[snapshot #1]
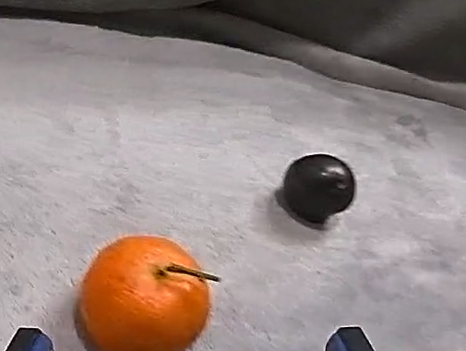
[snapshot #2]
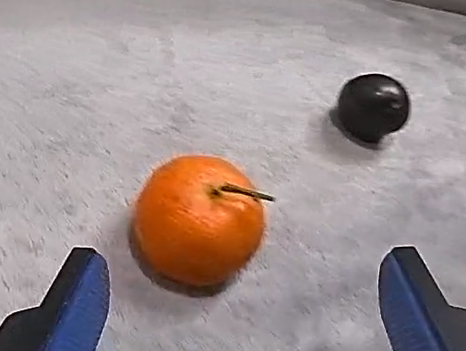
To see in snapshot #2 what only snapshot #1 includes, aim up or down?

Up

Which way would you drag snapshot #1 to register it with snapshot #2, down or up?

Up

